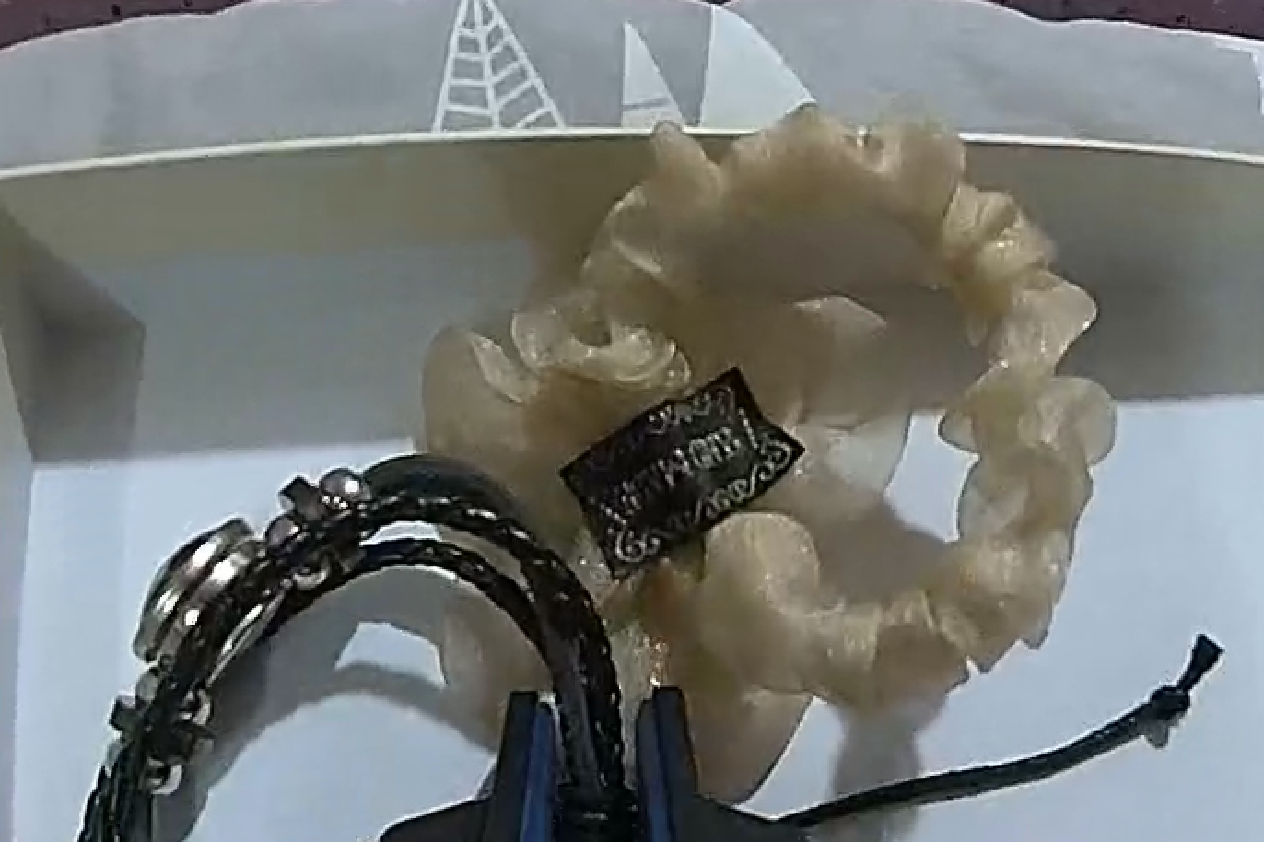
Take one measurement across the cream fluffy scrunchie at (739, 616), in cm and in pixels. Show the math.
Actual size ≈ 6.7 cm
Edge pixels: (593, 590), (1037, 231)
Size in pixels = √((1037 - 593)² + (590 - 231)²) = 571 px
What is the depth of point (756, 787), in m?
0.130
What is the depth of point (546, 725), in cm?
11.4
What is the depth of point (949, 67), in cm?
19.3
